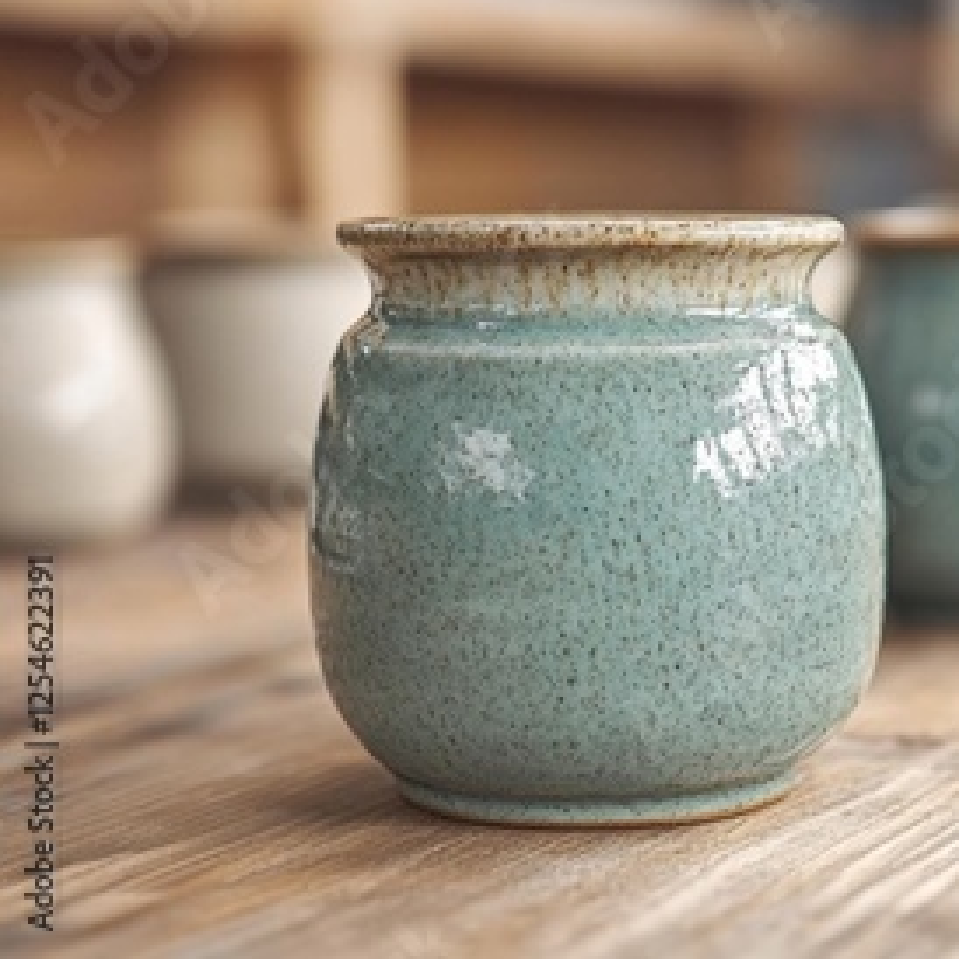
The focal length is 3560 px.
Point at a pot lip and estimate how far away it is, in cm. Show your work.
Pixel: (586, 232)
Edge pixels: (337, 236), (841, 229)
Apparent size = sqrt((841 - 337)^2 + (236 - 229)^2) = 504 px
Actual size: about 9.2 cm
Distance from the camera = focal length * actual size / apparent size = 3560 * 9.2 / 504 = 65.0 cm
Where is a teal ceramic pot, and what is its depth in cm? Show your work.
Pixel: (593, 516)
Edge pixels: (586, 222), (607, 817)
Apparent size = sqrt((607 - 586)^2 + (817 - 222)^2) = 595 px
Actual size: about 10.9 cm
Distance from the camera = focal length * actual size / apparent size = 3560 * 10.9 / 595 = 65.2 cm
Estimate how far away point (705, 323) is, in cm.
66.1
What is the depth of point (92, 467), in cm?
101.3
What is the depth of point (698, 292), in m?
0.659
